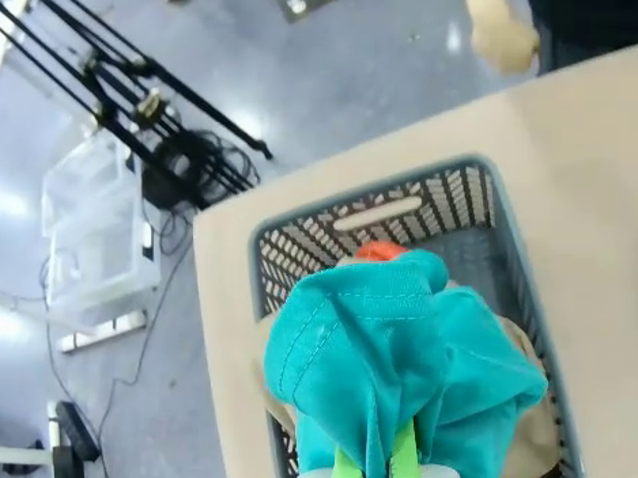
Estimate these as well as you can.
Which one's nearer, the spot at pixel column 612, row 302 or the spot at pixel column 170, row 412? Closer: the spot at pixel column 612, row 302
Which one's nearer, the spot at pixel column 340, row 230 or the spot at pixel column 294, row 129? Closer: the spot at pixel column 340, row 230
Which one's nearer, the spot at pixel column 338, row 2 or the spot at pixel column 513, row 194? Closer: the spot at pixel column 513, row 194
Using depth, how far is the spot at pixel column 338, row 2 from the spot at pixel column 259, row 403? My estimate is 1883 mm.
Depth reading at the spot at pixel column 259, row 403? That's 516 mm.
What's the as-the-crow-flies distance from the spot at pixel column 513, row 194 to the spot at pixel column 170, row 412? About 1458 mm.
